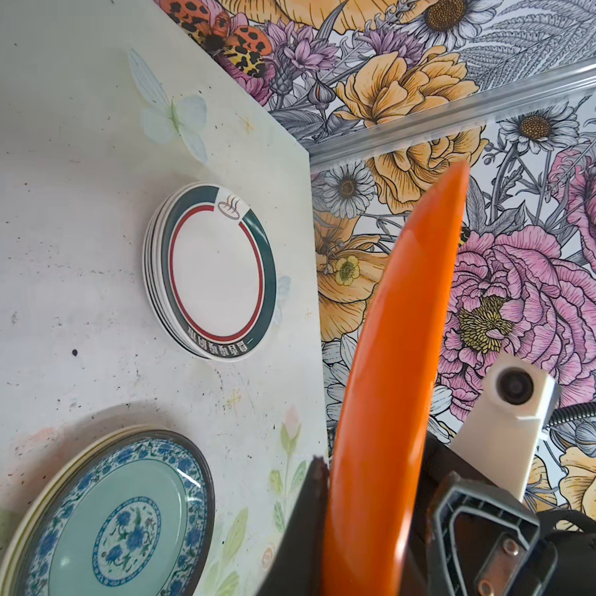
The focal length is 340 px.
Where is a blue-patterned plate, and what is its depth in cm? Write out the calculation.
Pixel: (121, 535)
Edges: (43, 513), (213, 513)
Size in pixels = 213 - 43 = 170 px
Actual size ≈ 14.0 cm
Depth = focal length × actual size / size in pixels = 340 × 14.0 / 170 = 28.0 cm
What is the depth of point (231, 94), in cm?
47.8
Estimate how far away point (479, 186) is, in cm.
62.5
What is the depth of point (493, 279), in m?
0.61
